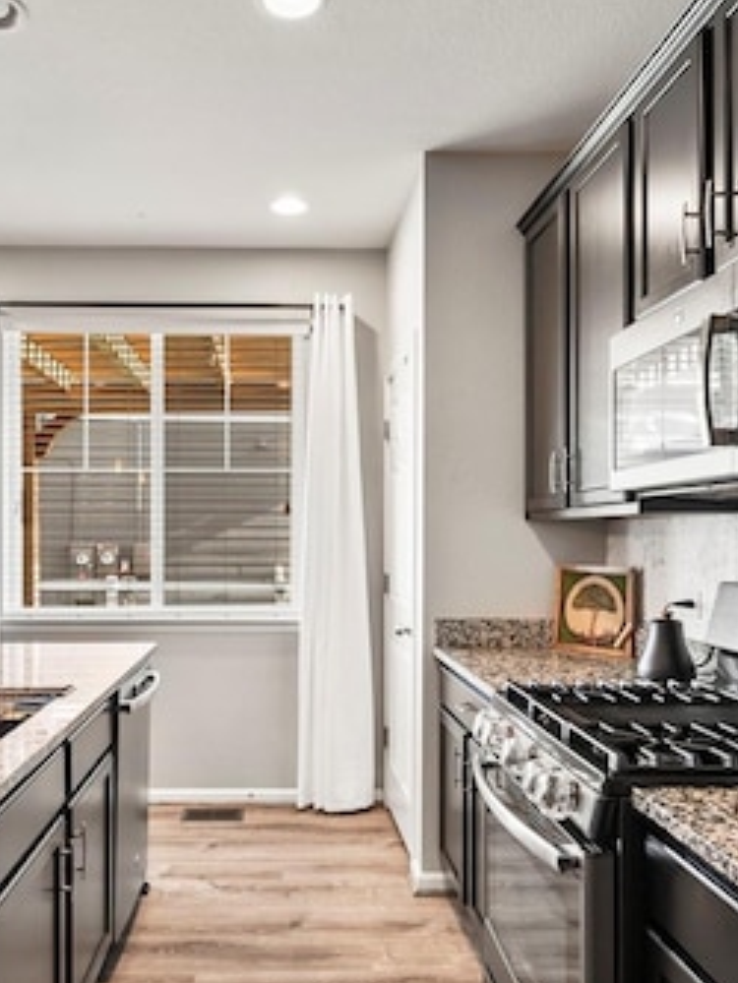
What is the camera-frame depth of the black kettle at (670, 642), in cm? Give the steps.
Opposite edges: (675, 602), (674, 683)
Physical span parallel to the image plane ≈ 21.7 cm
Span in the image = √((675 − 674)² + (683 − 602)²) = 81 px
Focal length ≈ 920 px
Depth = focal length × physical span ÷ span in the image = 920 × 21.7 ÷ 81 = 246.5 cm
